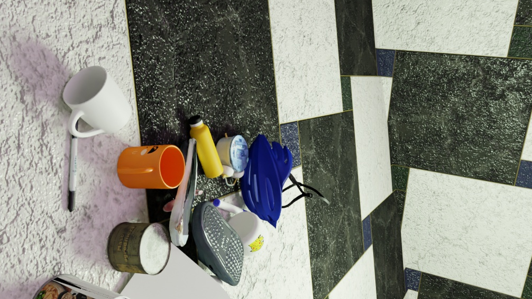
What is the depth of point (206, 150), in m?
1.055
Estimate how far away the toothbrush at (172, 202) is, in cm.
102.5
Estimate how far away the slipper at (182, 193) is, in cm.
95.6
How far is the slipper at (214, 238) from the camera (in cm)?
103.2
